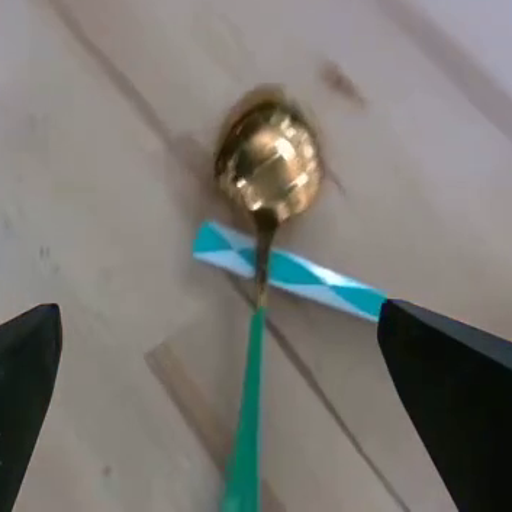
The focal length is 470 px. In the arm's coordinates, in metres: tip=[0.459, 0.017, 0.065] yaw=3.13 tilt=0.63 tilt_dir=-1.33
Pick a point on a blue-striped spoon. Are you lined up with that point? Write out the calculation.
Blue-striped spoon: at (286, 273)
Where the gripper would land if lowered vertically: (249, 343)
Gap right in the picture ~ 0.014 m
Gap up in the picture ~ 0.023 m
Picture right, in the arm's axes = (cos(yaw), sin(yaw)) = (cos(3.13), sin(3.13)) = (-1.000, 0.012)
Picture up, in the arm's axes = (-sin(yaw), cos(yaw)) = (-0.012, -1.000)
Move = gap right * picture right + gap up * picture up = 0.014 * (-1.000, 0.012) + 0.023 * (-0.012, -1.000) = (-0.014, -0.023) m
New position = tip + move = (0.459, 0.017) + (-0.014, -0.023) = (0.445, -0.006) m
Length of the move = sqrt((-0.014)**2 + (-0.023)**2) = 0.027 m
Lined up (within 0.02 m)? 0.027 >= 0.02, so no
